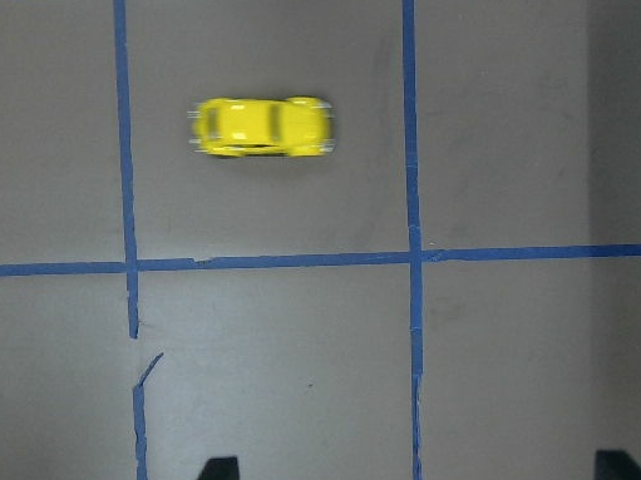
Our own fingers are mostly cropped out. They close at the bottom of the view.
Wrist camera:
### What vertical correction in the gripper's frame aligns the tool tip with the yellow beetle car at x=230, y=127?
13.3 cm up

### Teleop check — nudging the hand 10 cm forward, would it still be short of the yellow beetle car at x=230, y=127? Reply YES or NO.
YES

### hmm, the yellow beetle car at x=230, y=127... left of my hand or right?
left

